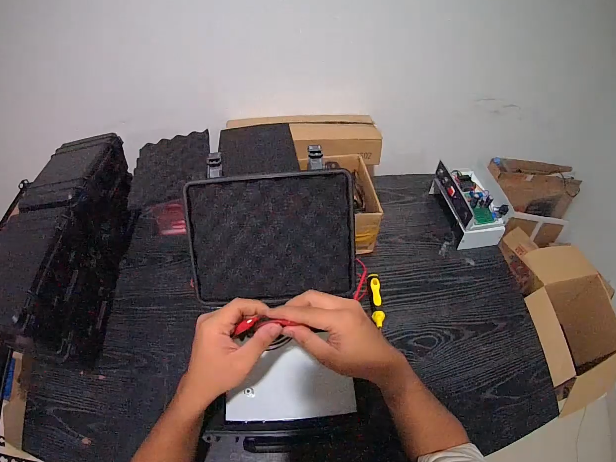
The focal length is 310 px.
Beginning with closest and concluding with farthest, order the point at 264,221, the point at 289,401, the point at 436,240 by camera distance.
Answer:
the point at 289,401 < the point at 264,221 < the point at 436,240

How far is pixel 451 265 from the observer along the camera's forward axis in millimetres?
676

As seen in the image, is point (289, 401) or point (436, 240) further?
point (436, 240)

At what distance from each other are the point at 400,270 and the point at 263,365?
1.235 feet

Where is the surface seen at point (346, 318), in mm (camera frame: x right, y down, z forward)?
(40, 90, 303)

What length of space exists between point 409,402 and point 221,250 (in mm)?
368

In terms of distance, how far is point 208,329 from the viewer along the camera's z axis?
30.6cm

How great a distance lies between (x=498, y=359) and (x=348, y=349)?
0.453m

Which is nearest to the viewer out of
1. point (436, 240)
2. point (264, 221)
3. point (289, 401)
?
point (289, 401)

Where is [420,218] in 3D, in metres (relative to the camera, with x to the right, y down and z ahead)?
(0.305, -0.032, 0.783)

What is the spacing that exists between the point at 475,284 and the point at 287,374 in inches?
18.94

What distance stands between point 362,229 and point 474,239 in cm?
31.0

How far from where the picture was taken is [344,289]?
515 mm

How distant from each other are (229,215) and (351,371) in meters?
0.307

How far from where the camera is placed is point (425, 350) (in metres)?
0.542

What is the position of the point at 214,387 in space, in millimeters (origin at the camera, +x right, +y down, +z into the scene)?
(-102, 178, 300)

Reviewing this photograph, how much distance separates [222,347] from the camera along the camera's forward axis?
0.304 metres

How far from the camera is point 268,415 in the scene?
402 mm

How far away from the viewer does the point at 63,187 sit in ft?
1.558

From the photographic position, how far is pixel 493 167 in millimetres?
1346

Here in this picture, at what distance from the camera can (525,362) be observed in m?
0.508
